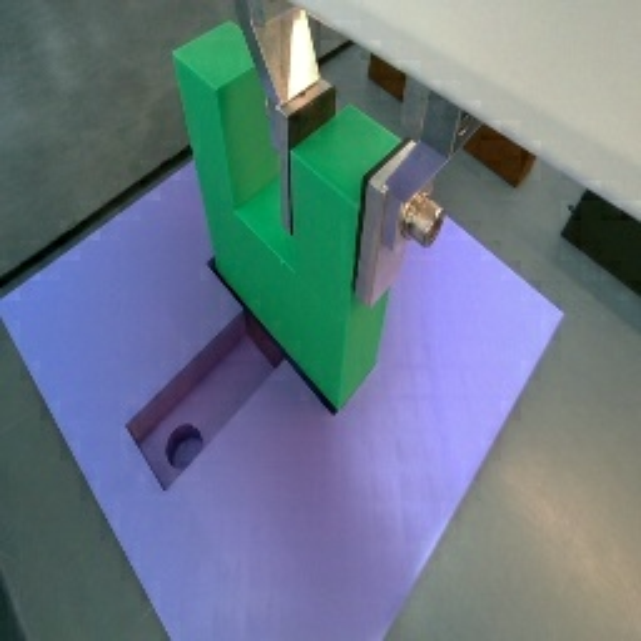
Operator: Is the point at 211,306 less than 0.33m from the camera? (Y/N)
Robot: Y
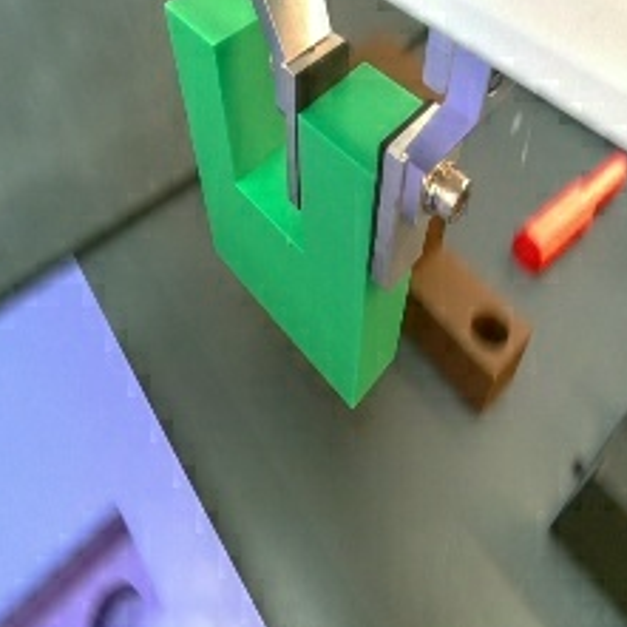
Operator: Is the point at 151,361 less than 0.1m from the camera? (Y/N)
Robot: N
